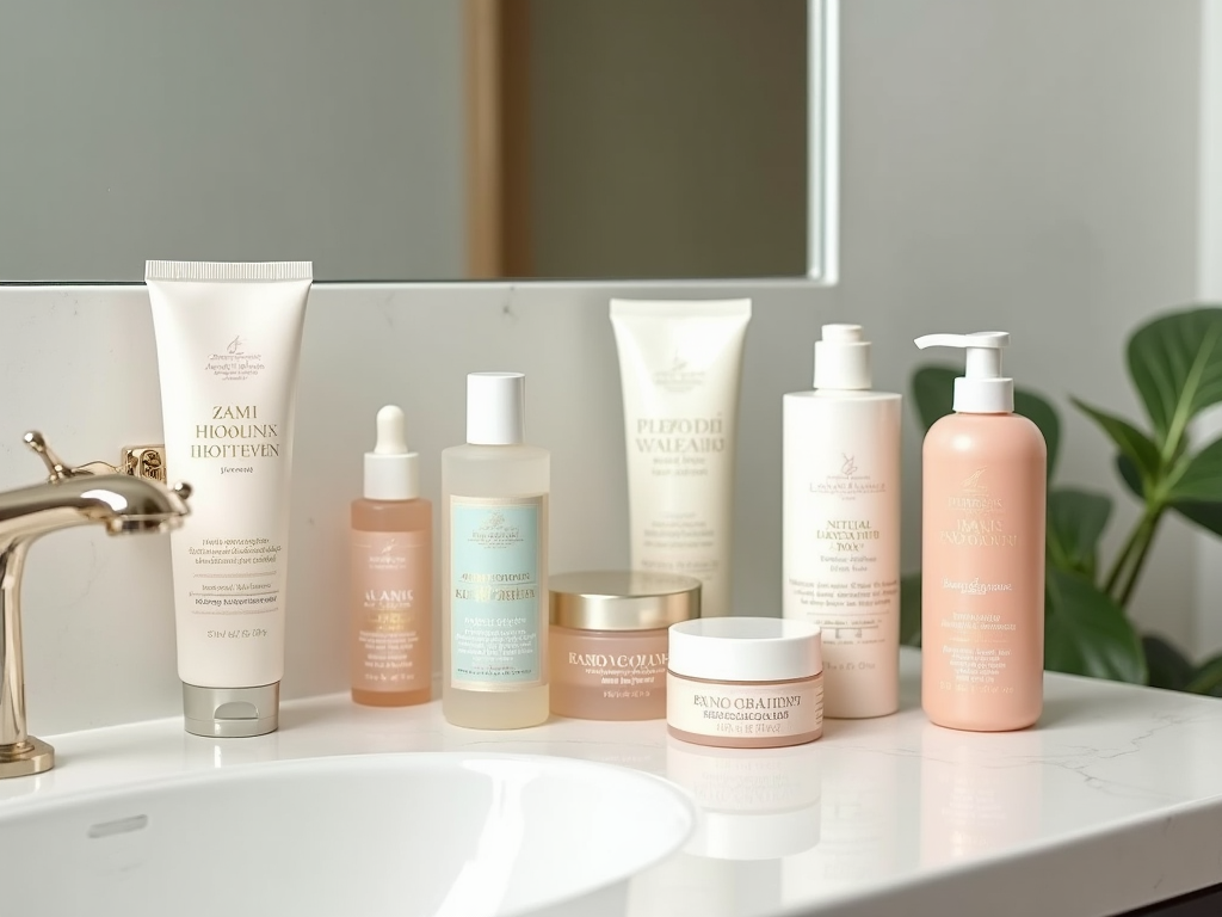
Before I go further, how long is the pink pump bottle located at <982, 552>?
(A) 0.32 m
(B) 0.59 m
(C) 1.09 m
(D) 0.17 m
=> D
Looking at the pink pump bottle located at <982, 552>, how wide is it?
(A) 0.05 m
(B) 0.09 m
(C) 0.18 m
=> A
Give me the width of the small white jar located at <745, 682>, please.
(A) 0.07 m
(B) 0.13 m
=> A
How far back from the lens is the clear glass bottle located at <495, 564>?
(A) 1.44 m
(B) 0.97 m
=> B
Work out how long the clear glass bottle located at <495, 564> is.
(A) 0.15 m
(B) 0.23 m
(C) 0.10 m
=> A
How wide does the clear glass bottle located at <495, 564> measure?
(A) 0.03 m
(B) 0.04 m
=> B
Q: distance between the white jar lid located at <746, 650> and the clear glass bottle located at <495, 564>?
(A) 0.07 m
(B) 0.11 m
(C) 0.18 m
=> B
